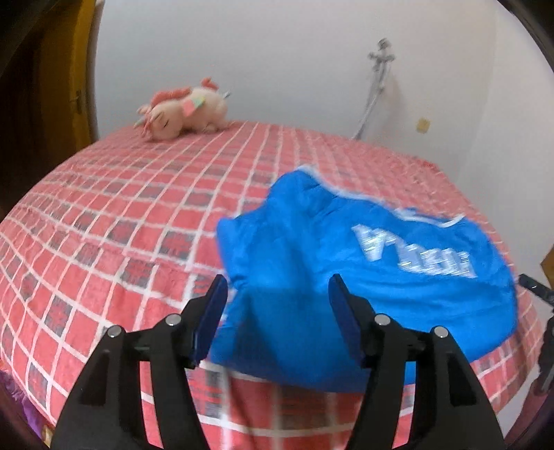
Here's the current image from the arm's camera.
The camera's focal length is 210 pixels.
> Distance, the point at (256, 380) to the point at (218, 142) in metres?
0.555 meters.
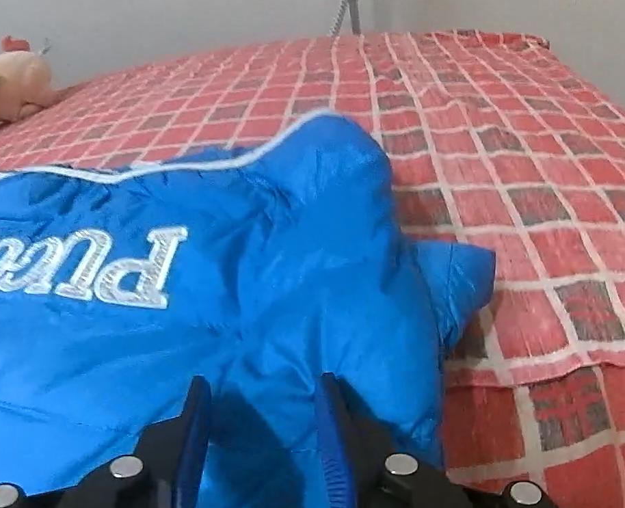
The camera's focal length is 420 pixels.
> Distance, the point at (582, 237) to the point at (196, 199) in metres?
0.255 meters.
